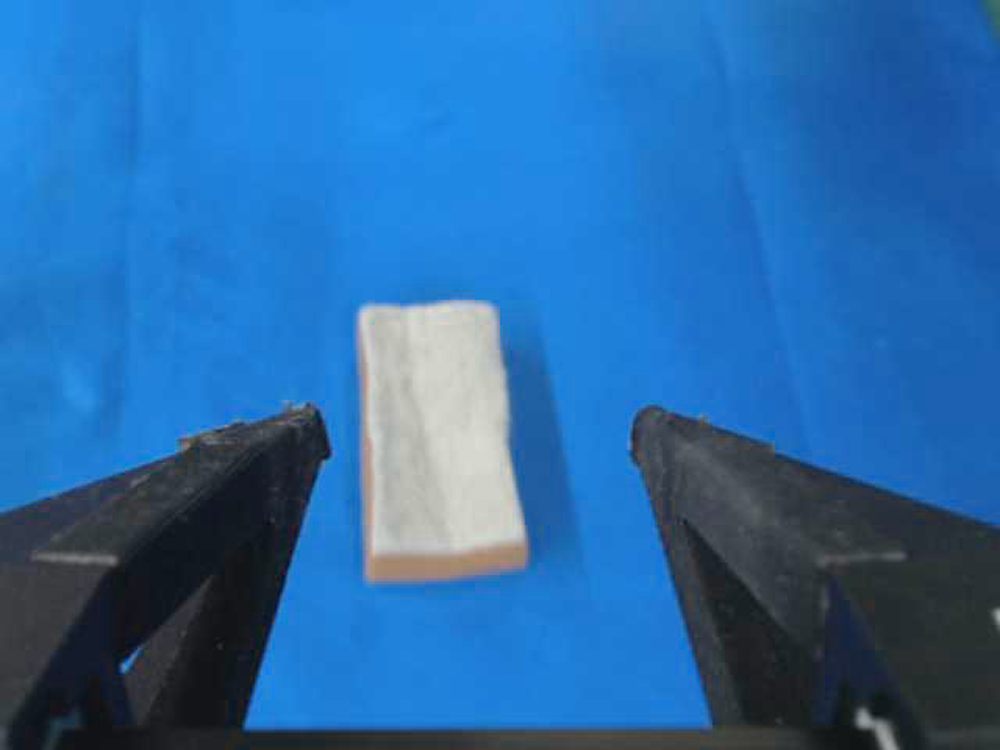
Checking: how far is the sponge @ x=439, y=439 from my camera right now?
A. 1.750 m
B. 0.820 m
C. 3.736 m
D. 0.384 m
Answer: D
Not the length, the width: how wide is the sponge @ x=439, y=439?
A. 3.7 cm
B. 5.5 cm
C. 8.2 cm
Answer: B
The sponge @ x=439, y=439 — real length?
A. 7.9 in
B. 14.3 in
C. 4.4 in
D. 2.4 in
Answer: C
